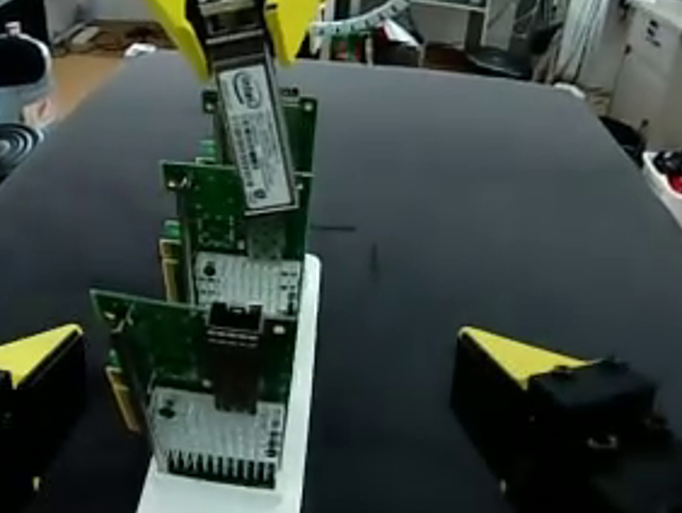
Of the point at 373,286 and the point at 139,177, which one is farther from the camera?
The point at 139,177 is more distant.

The point at 680,202 and the point at 139,177: distance?
Just about 71.3 in.

What's the depth of the point at 64,480 in this frame?
9.0 in from the camera.

What's the depth of the point at 680,202 in this frame?
The point at 680,202 sits about 61.1 in away.

Can you measure the point at 373,286 to the point at 494,327?
Somewhere around 3.7 in.

